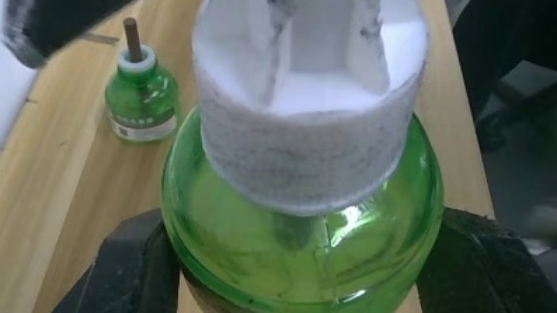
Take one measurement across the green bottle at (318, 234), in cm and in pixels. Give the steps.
Real size ≈ 3.7 cm
Endpoints: (165, 229), (435, 238)
Size in pixels = √((435 − 165)² + (238 − 229)²) = 270 px
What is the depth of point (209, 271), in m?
0.076
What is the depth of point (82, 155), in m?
0.330
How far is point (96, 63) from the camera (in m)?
0.382
